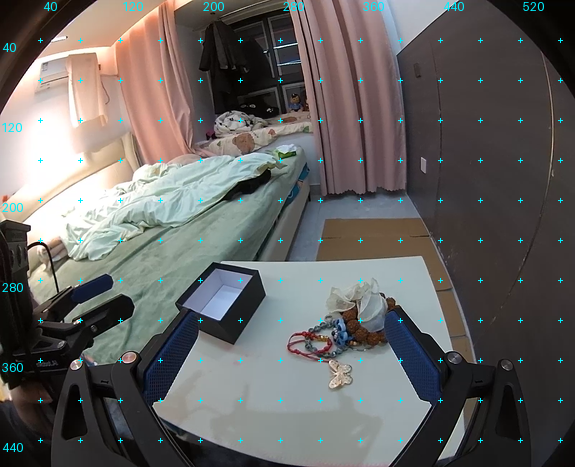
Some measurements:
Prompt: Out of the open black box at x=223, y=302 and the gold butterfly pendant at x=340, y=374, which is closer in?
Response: the gold butterfly pendant

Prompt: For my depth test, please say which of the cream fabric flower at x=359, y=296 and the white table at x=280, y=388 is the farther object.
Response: the cream fabric flower

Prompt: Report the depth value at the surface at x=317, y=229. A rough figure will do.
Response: approx. 1.44 meters

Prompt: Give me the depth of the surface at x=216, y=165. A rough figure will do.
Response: approx. 1.29 meters

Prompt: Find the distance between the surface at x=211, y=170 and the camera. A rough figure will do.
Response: approx. 1.27 meters

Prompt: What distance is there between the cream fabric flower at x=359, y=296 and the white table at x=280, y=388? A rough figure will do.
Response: approx. 0.16 meters

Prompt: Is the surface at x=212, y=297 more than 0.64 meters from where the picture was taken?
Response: no

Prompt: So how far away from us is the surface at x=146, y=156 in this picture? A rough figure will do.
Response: approx. 1.91 meters

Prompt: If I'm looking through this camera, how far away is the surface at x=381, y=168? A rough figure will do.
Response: approx. 1.55 meters

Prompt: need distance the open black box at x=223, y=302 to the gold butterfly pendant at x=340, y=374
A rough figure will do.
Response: approx. 0.24 meters

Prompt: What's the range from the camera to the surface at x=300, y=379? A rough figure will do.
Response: approx. 0.25 meters

